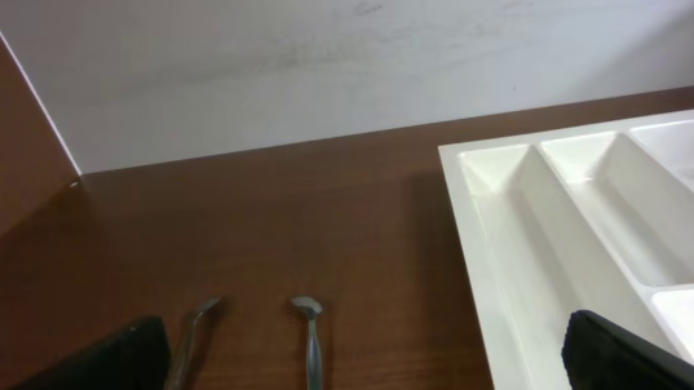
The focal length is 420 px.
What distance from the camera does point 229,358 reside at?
12.30 inches

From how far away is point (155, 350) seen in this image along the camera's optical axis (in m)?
0.093

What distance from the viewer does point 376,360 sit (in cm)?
28.3

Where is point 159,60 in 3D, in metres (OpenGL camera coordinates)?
(-0.262, 0.189, -0.596)

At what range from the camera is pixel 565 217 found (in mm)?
317

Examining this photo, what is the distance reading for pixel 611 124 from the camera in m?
0.392

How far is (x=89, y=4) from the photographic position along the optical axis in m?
0.571

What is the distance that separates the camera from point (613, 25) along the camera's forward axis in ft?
1.675

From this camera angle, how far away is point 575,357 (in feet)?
0.292

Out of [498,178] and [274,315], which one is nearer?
[274,315]

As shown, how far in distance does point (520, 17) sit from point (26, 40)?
675mm

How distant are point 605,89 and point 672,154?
20.0 centimetres

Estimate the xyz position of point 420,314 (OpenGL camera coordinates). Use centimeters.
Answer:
(5.5, -8.8, -30.8)

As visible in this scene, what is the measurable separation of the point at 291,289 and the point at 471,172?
20.5cm

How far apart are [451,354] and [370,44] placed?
41.6 centimetres

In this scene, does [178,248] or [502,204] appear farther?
[178,248]

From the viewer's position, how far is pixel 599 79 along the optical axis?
0.545 metres

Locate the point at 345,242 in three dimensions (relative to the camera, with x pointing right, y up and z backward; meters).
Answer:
(-0.001, -0.045, -0.402)

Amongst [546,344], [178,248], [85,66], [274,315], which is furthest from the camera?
[85,66]

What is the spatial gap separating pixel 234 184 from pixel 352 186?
168mm

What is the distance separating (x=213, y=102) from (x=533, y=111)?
453mm

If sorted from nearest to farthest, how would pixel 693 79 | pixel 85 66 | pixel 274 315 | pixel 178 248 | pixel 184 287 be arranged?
pixel 274 315
pixel 184 287
pixel 178 248
pixel 693 79
pixel 85 66
